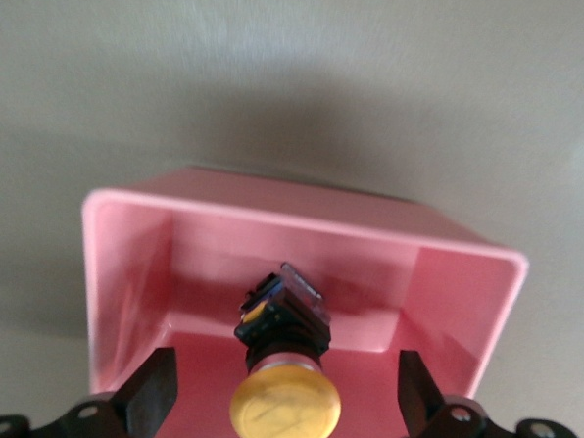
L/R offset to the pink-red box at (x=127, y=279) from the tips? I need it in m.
0.060m left
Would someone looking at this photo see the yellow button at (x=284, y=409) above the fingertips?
no
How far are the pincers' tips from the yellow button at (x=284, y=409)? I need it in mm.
about 36mm
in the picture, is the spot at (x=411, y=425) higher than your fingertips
no
